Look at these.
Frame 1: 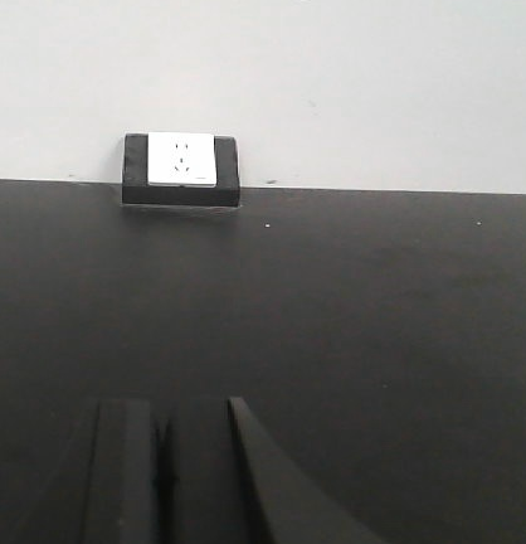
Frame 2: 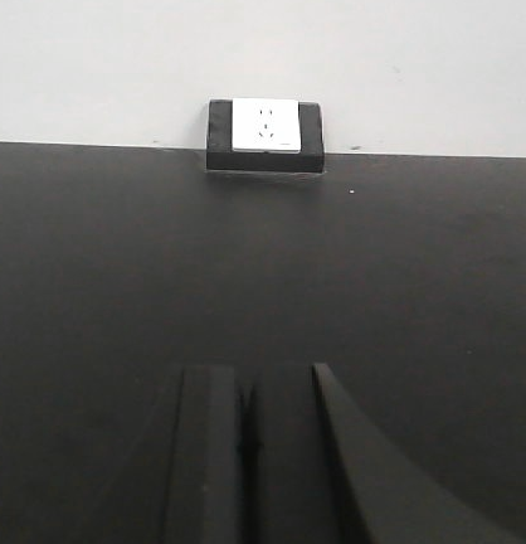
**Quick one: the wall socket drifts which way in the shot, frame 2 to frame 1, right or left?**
Left

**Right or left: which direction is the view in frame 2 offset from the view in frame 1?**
Left

